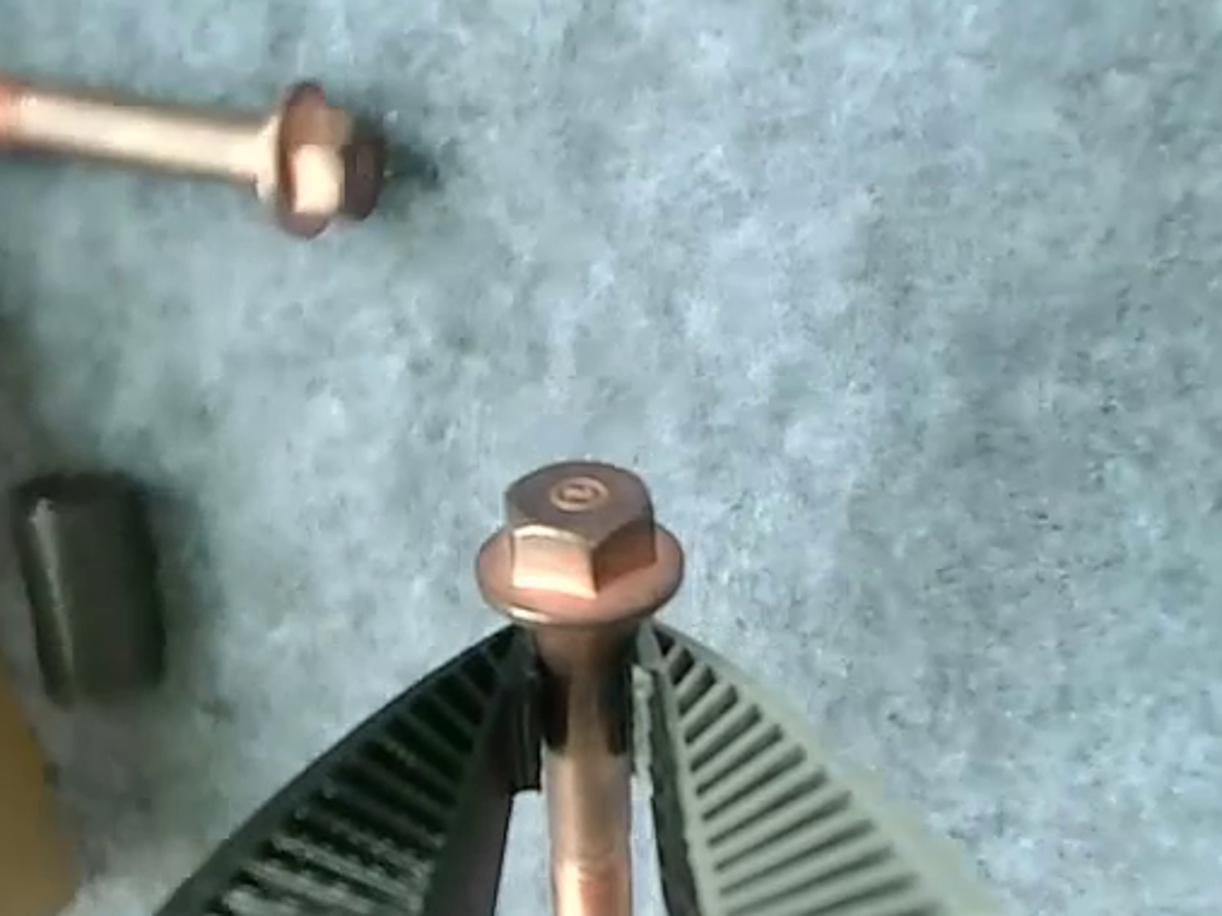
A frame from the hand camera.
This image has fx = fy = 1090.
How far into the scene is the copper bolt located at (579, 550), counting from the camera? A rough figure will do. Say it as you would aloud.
ten centimetres
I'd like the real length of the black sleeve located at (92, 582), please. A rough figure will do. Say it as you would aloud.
four centimetres
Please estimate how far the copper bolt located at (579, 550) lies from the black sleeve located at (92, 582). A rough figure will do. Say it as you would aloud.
ten centimetres
